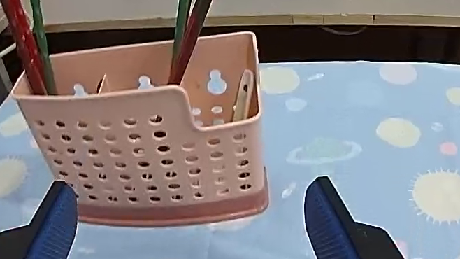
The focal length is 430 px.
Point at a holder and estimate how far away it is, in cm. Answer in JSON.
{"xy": [145, 143], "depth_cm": 31.6}
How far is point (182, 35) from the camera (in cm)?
32.2
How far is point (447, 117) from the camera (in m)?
0.414
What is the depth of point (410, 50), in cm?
71.1
